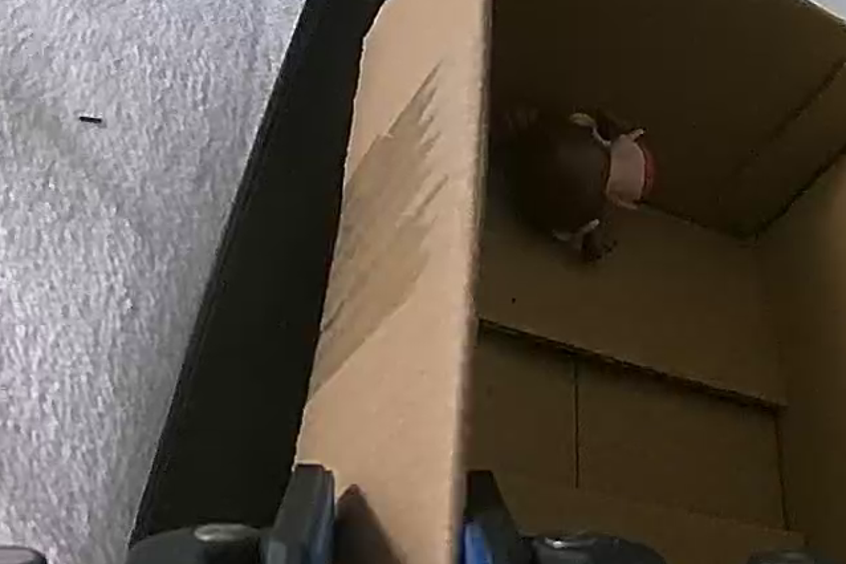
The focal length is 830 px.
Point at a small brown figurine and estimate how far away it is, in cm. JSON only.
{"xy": [568, 163], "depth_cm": 23.8}
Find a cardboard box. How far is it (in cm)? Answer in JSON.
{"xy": [789, 349], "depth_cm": 25.3}
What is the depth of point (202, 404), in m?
0.182
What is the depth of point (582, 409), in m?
0.225
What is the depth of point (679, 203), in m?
0.276
